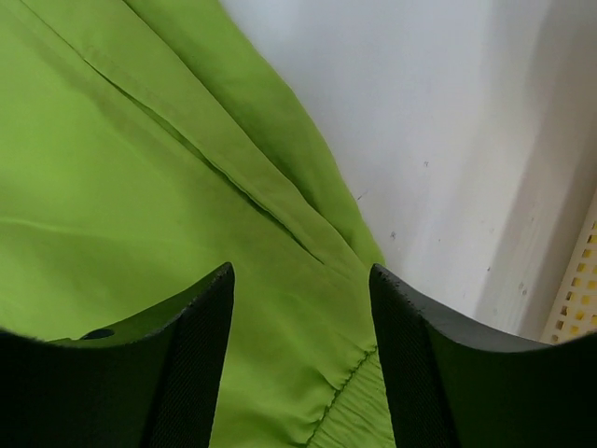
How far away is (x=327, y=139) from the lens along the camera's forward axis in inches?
10.41

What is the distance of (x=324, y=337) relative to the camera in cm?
27.0

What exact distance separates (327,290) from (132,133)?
176 mm

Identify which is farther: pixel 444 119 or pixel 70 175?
pixel 444 119

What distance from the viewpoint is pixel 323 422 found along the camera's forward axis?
27.4 centimetres

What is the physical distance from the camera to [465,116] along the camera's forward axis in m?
0.289

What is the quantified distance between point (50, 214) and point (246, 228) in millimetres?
127

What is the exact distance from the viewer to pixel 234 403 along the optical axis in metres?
0.258

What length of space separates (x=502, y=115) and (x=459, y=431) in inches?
11.81

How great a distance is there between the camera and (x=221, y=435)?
0.847ft

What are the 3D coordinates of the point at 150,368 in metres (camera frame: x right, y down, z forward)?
(-0.031, 0.030, 0.068)

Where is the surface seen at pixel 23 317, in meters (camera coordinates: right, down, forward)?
(-0.186, 0.067, 0.225)

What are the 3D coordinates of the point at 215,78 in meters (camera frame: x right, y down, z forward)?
(-0.063, -0.095, 0.243)

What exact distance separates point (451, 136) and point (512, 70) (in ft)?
0.276

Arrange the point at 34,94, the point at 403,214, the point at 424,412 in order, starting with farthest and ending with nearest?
the point at 403,214
the point at 34,94
the point at 424,412

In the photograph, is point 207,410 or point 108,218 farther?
point 108,218

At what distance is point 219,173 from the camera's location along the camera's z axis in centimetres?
24.9

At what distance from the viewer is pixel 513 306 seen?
0.326 m

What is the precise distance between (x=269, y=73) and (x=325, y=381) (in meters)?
0.233

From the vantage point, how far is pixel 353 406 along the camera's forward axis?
272 millimetres

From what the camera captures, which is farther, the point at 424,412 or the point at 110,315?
the point at 110,315

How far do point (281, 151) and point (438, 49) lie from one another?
152 mm

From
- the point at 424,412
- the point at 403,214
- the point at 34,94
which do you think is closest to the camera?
the point at 424,412
